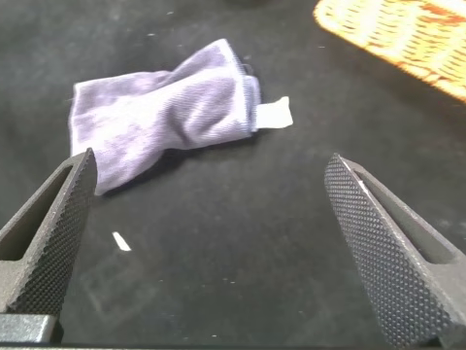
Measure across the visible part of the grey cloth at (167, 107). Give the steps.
True size: about 17.0 cm
Opposite edges: (71, 146), (251, 75)
Size in the image = sqrt((251 - 71)^2 + (146 - 75)^2) = 193 px
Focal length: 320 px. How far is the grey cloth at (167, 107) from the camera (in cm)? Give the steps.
Depth = focal length * true size / size in the image = 320 * 17.0 / 193 = 28.2 cm
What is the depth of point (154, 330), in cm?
22.7
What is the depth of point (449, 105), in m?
0.244
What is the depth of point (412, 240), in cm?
8.7
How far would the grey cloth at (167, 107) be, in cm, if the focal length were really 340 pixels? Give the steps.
Depth = focal length * true size / size in the image = 340 * 17.0 / 193 = 29.9 cm
